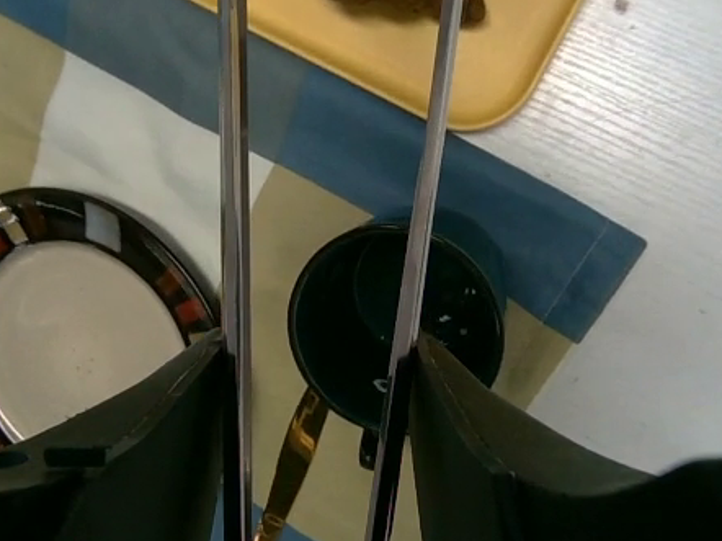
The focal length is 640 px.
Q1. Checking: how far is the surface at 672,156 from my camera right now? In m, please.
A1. 0.294

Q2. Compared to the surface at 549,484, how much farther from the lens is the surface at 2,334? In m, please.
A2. 0.335

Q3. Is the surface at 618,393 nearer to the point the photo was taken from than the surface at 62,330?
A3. yes

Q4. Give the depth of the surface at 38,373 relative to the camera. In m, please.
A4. 0.400

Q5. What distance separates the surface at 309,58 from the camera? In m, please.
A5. 0.312

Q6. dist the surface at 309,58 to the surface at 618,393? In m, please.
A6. 0.227

